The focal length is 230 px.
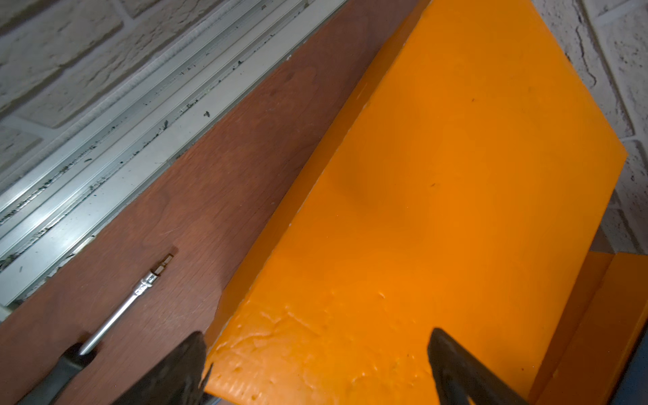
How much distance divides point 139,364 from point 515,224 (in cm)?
34.8

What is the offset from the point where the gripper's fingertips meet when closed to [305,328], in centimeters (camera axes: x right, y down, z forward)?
(-0.8, 1.5, 3.6)

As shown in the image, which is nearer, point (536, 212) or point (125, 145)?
point (536, 212)

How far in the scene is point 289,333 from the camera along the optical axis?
0.129 meters

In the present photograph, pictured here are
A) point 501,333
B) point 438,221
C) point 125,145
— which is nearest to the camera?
point 438,221

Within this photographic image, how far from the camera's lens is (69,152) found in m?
0.207

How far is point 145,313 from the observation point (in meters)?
0.215

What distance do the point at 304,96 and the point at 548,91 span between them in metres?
0.219

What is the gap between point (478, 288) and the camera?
167mm

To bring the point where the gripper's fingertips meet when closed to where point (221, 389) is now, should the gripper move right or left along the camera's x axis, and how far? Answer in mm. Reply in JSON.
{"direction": "left", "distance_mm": 51}

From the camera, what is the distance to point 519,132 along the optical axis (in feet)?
0.576

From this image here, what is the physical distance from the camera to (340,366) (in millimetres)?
138

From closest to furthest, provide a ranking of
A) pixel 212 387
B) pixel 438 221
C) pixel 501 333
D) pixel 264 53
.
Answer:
pixel 212 387
pixel 438 221
pixel 501 333
pixel 264 53

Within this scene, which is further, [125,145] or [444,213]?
[125,145]

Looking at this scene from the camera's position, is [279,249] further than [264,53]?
No

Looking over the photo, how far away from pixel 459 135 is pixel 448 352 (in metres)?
0.135

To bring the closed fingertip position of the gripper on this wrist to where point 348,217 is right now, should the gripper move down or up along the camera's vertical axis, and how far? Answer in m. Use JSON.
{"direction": "up", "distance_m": 0.045}

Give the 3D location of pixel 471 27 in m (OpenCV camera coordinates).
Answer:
(0.108, -0.121, 0.162)

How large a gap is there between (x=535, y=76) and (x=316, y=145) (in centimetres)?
19.6

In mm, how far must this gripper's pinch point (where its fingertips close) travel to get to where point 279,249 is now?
48

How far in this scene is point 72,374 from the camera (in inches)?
7.53

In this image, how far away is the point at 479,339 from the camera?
16.9 centimetres

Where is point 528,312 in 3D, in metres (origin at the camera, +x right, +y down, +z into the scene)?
(0.169, 0.078, 0.183)

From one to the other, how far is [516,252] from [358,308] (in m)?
0.136

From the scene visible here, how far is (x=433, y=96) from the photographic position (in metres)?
0.153

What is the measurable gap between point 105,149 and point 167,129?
5.6 centimetres

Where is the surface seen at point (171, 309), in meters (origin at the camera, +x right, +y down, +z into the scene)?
(-0.144, 0.092, 0.221)
